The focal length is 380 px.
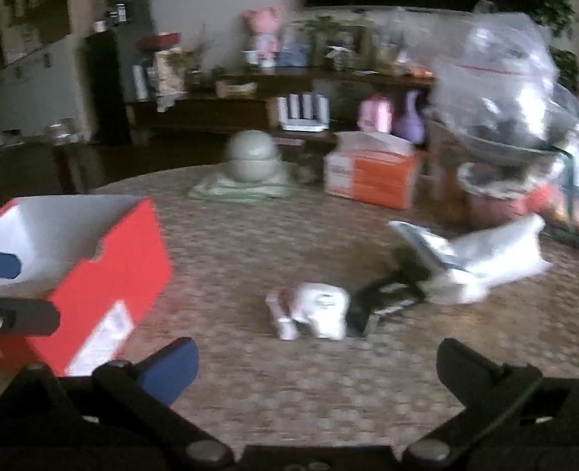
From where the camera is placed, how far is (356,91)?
1.898 m

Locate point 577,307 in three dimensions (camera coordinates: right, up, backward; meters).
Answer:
(0.325, -0.078, -0.333)

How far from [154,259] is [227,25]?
7.167ft

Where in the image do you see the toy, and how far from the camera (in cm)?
(318, 308), 34.0 cm

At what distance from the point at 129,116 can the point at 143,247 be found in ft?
7.935

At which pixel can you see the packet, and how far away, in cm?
[386, 295], 34.8 cm

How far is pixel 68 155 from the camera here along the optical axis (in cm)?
55.6

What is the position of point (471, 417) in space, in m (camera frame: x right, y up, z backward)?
(0.035, -0.035, -0.061)

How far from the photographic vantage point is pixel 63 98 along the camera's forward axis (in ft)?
8.952

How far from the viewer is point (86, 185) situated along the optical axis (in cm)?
60.6

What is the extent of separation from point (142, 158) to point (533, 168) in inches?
92.43

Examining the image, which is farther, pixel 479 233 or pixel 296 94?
pixel 296 94

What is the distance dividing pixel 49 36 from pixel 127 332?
379.8 cm

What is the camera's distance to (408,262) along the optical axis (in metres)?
0.388

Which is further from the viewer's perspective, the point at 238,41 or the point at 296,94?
the point at 238,41

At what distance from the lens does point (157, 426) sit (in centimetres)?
6.3

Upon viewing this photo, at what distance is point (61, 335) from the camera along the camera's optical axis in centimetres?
26.6

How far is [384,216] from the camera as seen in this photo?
1.718 feet

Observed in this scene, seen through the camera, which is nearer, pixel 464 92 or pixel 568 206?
pixel 568 206
